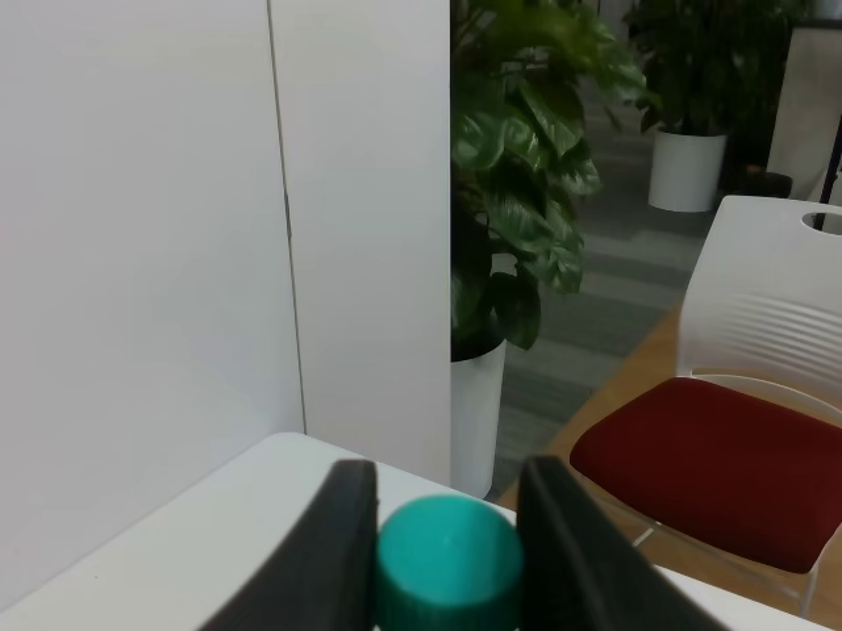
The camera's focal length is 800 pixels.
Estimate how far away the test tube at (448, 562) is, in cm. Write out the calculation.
True size ≈ 2.0 cm
Edges: (376, 562), (522, 562)
Size in pixels = 522 − 376 = 146 px
Distance = focal length × true size ÷ size in pixels = 800 × 2.0 ÷ 146 = 11.0 cm
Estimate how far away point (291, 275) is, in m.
0.801
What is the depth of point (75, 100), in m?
0.546
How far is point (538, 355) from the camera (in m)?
2.706
